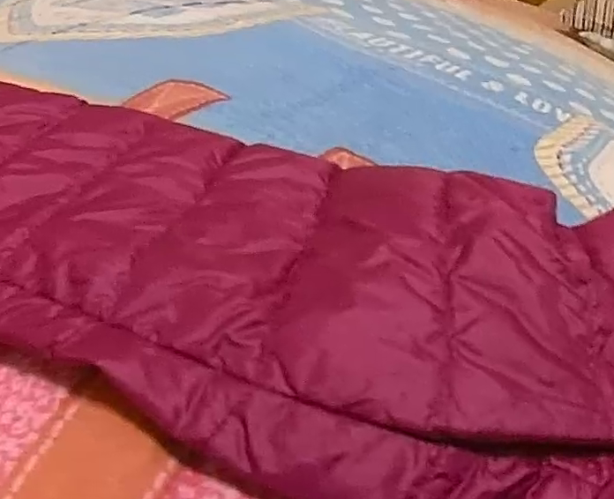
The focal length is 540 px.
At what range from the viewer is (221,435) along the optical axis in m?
0.115

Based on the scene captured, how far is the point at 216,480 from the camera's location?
0.115m

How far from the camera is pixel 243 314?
0.453ft

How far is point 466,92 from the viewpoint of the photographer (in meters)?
0.430

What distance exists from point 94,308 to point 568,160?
0.340 m

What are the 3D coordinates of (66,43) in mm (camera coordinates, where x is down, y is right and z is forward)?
(-163, -182, 365)

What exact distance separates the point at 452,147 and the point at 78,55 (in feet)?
0.855

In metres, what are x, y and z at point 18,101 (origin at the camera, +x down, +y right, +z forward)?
(-0.077, -0.139, 0.230)

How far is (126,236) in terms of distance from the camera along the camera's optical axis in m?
0.161

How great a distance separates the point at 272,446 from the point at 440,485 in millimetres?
39

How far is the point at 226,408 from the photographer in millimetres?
118

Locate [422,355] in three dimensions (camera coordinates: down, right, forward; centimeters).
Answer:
(2.6, 2.8, 12.8)

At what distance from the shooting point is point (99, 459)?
114 mm

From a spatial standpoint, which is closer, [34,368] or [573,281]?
[34,368]

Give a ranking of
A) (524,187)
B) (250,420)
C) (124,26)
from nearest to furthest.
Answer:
(250,420)
(524,187)
(124,26)

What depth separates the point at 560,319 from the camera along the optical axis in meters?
0.141

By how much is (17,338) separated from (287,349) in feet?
0.240

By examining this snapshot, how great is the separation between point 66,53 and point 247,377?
0.324 meters

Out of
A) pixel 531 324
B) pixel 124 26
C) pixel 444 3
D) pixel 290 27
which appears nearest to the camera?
pixel 531 324

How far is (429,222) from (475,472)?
0.270 ft

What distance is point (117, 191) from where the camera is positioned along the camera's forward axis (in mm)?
183

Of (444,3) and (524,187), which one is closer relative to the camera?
(524,187)

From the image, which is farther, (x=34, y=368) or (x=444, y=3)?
(x=444, y=3)
